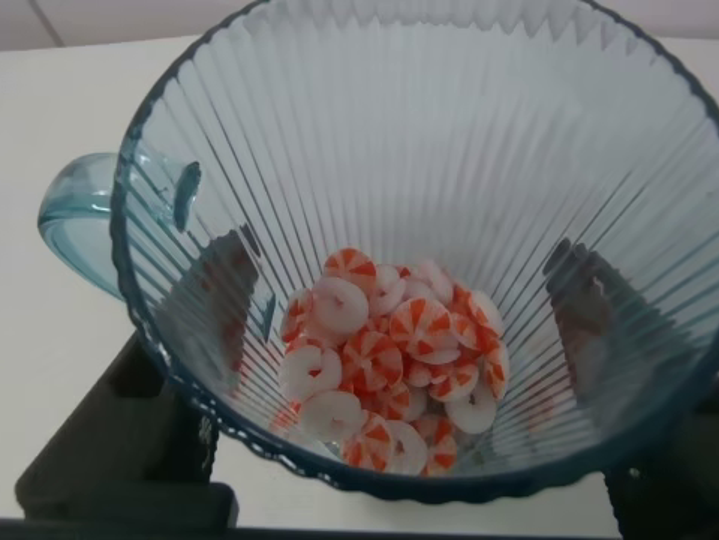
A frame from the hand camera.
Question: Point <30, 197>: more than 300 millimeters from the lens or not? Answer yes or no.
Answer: No.

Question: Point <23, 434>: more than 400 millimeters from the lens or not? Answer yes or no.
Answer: No.

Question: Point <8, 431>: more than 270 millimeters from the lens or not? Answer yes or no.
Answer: No.

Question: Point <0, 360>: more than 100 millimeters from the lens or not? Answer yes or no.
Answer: Yes.

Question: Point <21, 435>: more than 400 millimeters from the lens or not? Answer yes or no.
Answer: No.

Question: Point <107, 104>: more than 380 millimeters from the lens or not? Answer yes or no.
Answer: No.

